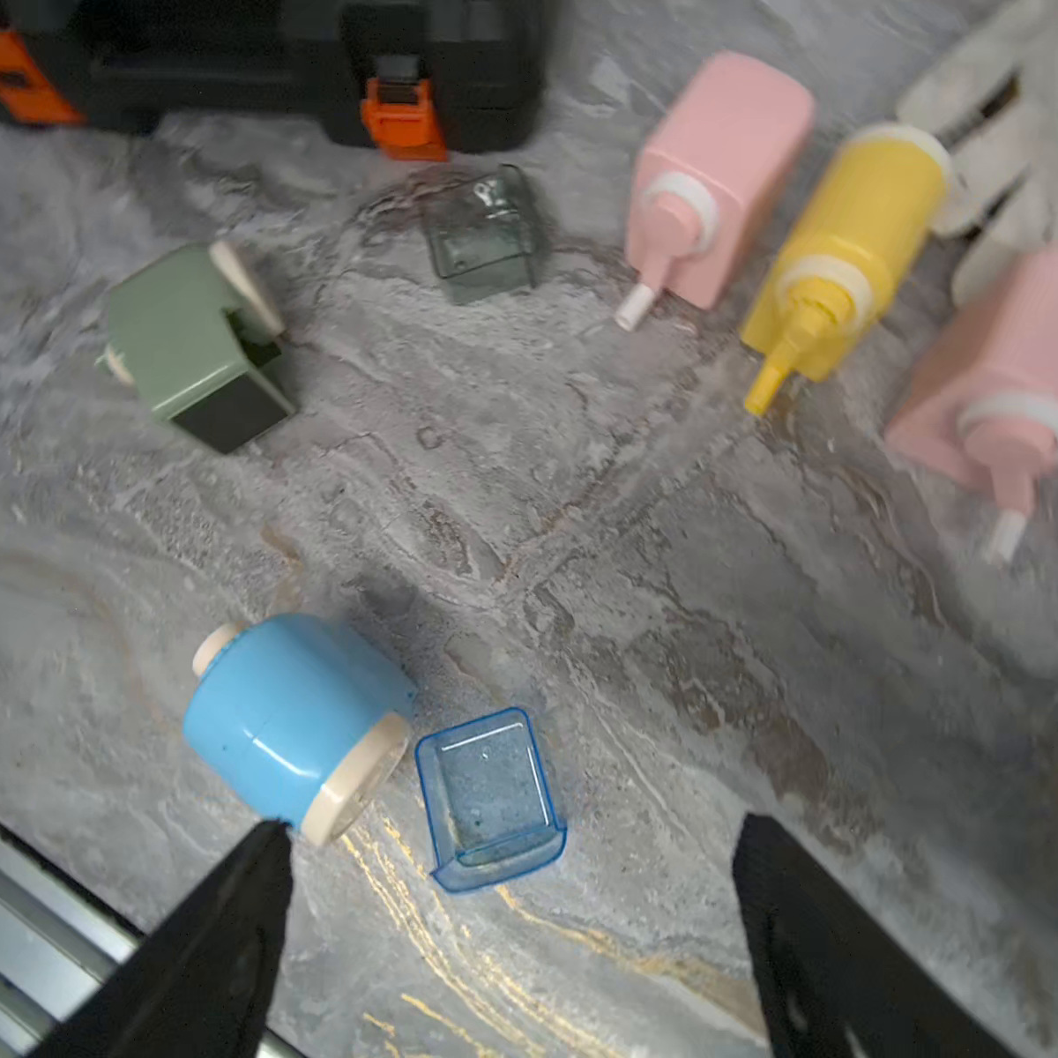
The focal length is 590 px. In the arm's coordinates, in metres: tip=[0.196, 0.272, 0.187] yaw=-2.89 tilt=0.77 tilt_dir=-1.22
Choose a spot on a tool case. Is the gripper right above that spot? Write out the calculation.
Tool case: at (413, 78)
Going straight down, the gripper lands at: (562, 766)
Error right in the picture ≈ -0.071 m
Error up in the picture ≈ 0.317 m
Picture right, in the arm's axes = (cos(yaw), sin(yaw)) = (cos(-2.89), sin(-2.89)) = (-0.969, -0.249)
Picture up, in the arm's axes = (-sin(yaw), cos(yaw)) = (0.249, -0.969)
Move = error right · picture right + error up · picture up = -0.071 · (-0.969, -0.249) + 0.317 · (0.249, -0.969) = (0.148, -0.289) m
Target = tip + move = (0.196, 0.272) + (0.148, -0.289) = (0.344, -0.017) m
Distance to move = √(0.148² + (-0.289)²) = 0.325 m
Lined up (within 0.02 m)? 0.325 ≥ 0.02, so no
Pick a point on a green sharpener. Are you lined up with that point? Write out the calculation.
Green sharpener: at (189, 314)
Going straight down, the gripper lands at: (562, 766)
Error right in the picture ≈ -0.168 m
Error up in the picture ≈ 0.186 m
Picture right, in the arm's axes = (cos(yaw), sin(yaw)) = (cos(-2.89), sin(-2.89)) = (-0.969, -0.249)
Picture up, in the arm's axes = (-sin(yaw), cos(yaw)) = (0.249, -0.969)
Move = error right · picture right + error up · picture up = -0.168 · (-0.969, -0.249) + 0.186 · (0.249, -0.969) = (0.209, -0.138) m
Target = tip + move = (0.196, 0.272) + (0.209, -0.138) = (0.405, 0.134) m
Distance to move = √(0.209² + (-0.138)²) = 0.250 m
Lined up (within 0.02 m)? 0.250 ≥ 0.02, so no
